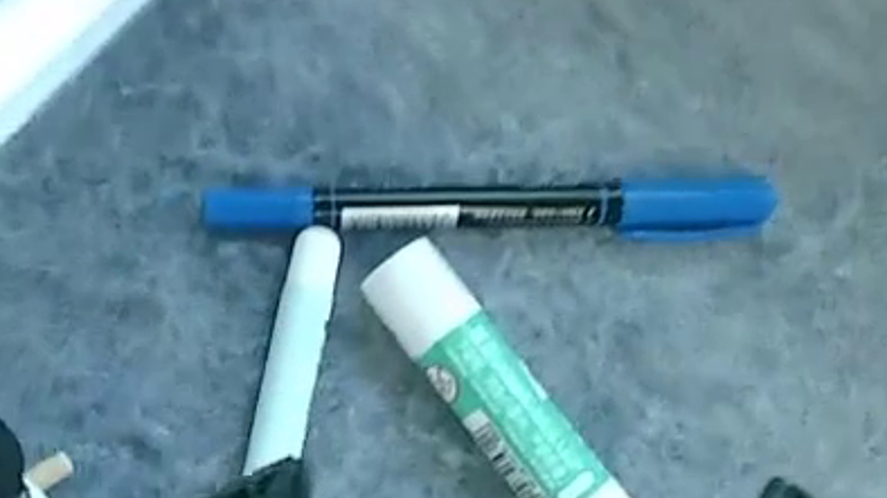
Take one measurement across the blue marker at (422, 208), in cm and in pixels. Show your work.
Actual span ≈ 14.2 cm
Opposite edges: (201, 208), (775, 208)
Span in the image = 775 − 201 = 574 px
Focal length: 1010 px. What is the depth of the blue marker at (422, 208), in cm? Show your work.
Depth = focal length × actual span ÷ span in the image = 1010 × 14.2 ÷ 574 = 25.0 cm
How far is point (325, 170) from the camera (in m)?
0.248
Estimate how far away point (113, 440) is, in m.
0.227
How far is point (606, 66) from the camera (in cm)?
26.8
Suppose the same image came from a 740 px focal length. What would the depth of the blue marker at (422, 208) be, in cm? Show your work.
Depth = focal length × actual span ÷ span in the image = 740 × 14.2 ÷ 574 = 18.3 cm
